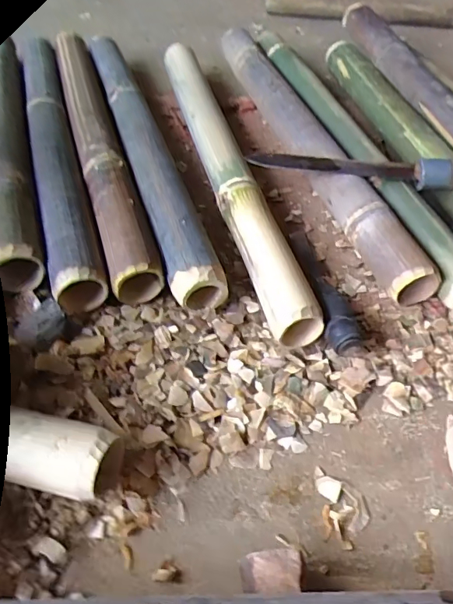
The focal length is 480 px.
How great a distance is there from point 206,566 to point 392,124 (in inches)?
24.92

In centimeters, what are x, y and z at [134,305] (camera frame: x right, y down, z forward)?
(-10.3, 0.4, 53.5)

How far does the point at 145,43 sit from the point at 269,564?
107.1 cm

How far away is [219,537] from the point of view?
398mm

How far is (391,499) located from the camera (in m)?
0.422

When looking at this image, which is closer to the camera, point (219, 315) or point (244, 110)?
point (219, 315)

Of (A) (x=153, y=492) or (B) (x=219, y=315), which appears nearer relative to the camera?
(A) (x=153, y=492)

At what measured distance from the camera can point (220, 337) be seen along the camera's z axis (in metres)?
0.517

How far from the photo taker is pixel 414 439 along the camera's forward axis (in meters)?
0.457

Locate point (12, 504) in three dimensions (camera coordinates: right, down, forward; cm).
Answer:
(-17.2, 16.4, 38.8)

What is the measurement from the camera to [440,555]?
1.295ft

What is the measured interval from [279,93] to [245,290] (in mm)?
366

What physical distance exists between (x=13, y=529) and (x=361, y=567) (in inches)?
11.00

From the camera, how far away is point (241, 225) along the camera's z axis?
55.4 centimetres

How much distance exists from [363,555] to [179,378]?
225 millimetres

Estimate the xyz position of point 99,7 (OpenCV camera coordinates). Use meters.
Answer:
(-0.297, -0.687, 1.121)

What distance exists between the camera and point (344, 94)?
0.822m

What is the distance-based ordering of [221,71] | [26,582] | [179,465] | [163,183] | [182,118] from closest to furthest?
[26,582]
[179,465]
[163,183]
[182,118]
[221,71]

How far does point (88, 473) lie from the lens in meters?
0.358

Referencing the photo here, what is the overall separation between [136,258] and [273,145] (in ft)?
1.151

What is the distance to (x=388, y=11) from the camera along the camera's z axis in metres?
1.002

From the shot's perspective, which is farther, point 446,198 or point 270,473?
point 446,198

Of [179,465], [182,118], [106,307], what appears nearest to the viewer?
[179,465]
